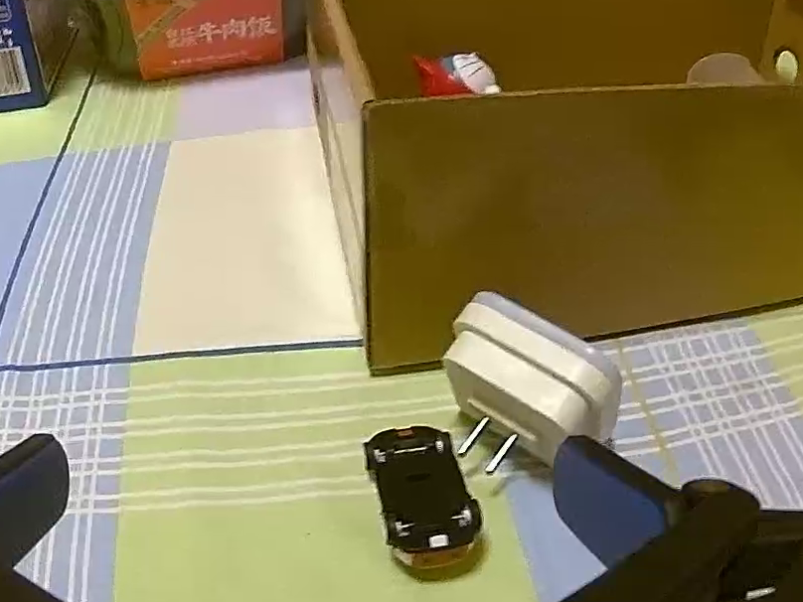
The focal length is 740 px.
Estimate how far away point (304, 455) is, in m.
0.281
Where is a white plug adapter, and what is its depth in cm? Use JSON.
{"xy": [520, 374], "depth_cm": 23.7}
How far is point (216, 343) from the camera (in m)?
0.327
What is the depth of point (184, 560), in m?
0.248
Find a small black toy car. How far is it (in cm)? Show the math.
Location: (431, 517)
Opposite edges: (381, 507), (465, 484)
Apparent size = √((465 - 381)² + (507 - 484)²) = 87 px
Real size ≈ 2.9 cm
Depth = focal length · real size / apparent size = 740 · 2.9 / 87 = 24.7 cm
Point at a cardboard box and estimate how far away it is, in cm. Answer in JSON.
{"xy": [608, 194], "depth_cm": 25.3}
